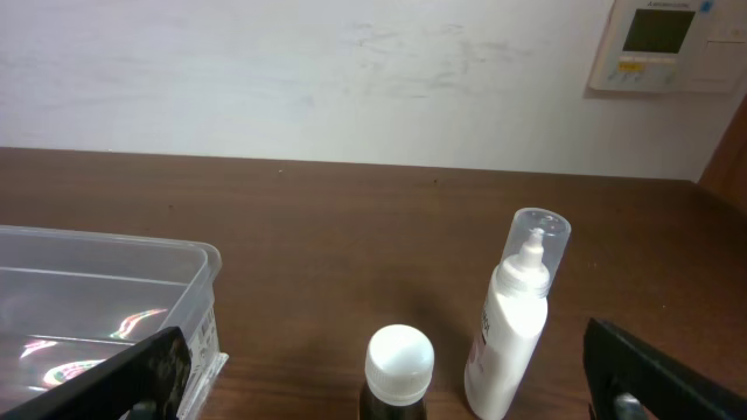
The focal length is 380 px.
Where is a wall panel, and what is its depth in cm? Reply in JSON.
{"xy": [665, 42], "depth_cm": 54.9}
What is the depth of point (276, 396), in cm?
26.1
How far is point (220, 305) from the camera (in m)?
0.331
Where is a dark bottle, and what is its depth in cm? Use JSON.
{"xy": [398, 357], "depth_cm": 16.1}
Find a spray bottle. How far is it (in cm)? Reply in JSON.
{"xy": [512, 315], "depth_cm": 21.0}
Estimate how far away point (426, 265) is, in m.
0.400
